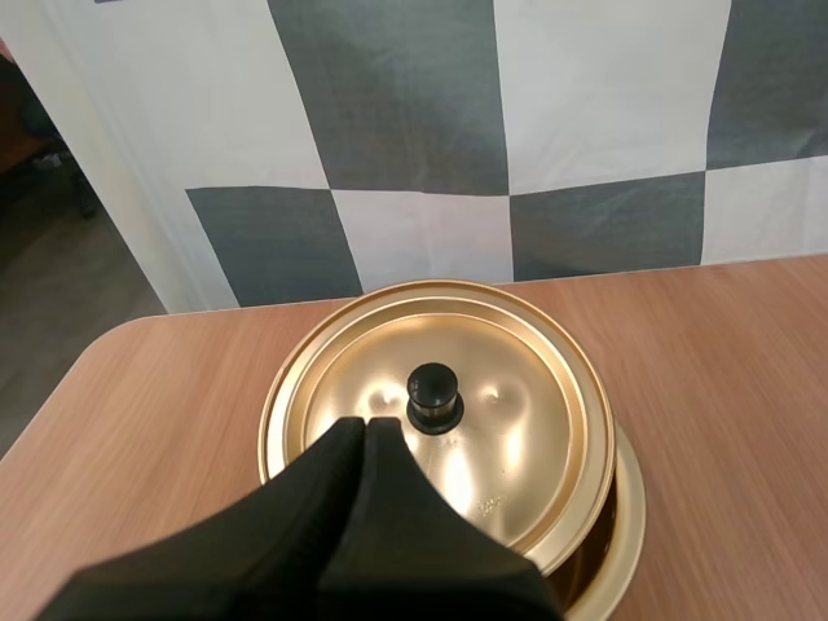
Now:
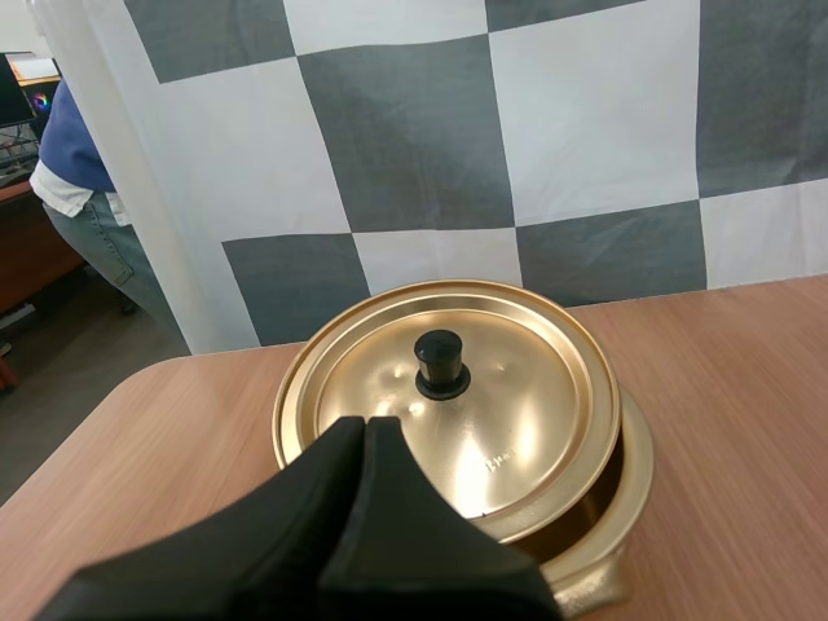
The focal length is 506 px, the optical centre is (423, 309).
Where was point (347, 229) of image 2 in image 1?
[325, 185]
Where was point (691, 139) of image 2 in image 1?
[706, 105]
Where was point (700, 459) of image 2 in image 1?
[681, 469]
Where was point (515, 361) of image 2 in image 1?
[510, 383]
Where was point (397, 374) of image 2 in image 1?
[387, 399]
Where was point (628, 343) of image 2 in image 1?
[617, 327]
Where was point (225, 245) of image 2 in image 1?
[190, 193]
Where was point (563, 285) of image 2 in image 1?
[554, 255]
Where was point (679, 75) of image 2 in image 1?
[704, 32]
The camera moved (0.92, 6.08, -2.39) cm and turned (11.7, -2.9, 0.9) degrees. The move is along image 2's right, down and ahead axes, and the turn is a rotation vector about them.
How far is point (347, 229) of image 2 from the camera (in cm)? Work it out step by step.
In image 1: (325, 185)
Lens distortion: small
With the camera's turn undone = (325, 185) rotated by (-11.7, 2.9, -0.9) degrees = (353, 293)
Parallax in y = 293 - 229 = 64 px
Pixels from centre = 293 - 309 = -16 px
Depth = (focal length * move down - pixels from centre * move ahead) / parallax = (506 * 6.08 - (-16) * (-2.39)) / 64 = (3076.48 - 38.24) / 64 = 3038.24 / 64 = 47.5 cm
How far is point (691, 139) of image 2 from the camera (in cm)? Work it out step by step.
In image 1: (706, 105)
Lens distortion: small
With the camera's turn undone = (706, 105) rotated by (-11.7, 2.9, -0.9) degrees = (720, 209)
Parallax in y = 209 - 139 = 70 px
Pixels from centre = 209 - 309 = -100 px
Depth = (focal length * move down - pixels from centre * move ahead) / parallax = (506 * 6.08 - (-100) * (-2.39)) / 70 = (3076.48 - 239) / 70 = 2837.48 / 70 = 40.5 cm
